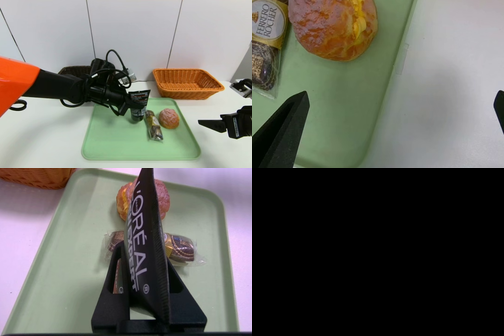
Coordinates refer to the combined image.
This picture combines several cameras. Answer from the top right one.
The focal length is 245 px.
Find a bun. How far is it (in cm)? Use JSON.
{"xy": [332, 15], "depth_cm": 18.7}
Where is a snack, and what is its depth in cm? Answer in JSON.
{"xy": [260, 36], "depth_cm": 21.8}
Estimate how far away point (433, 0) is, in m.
0.235
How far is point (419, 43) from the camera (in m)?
0.232
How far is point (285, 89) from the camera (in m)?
0.245
